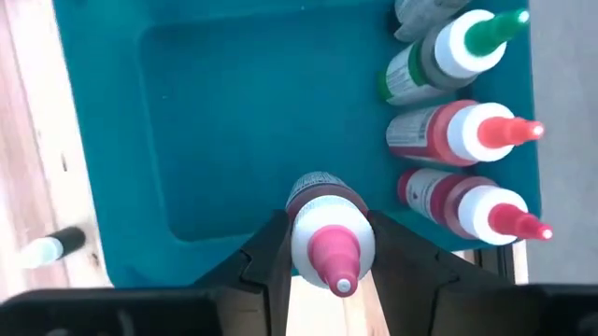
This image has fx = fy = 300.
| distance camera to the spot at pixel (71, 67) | 15.8 cm. |
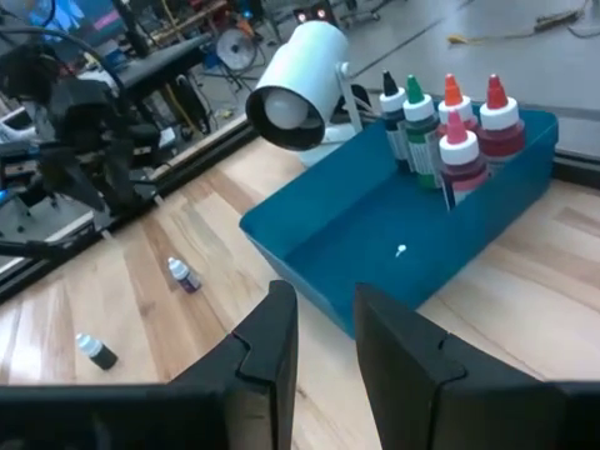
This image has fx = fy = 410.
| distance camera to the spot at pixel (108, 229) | 69.9 cm. |
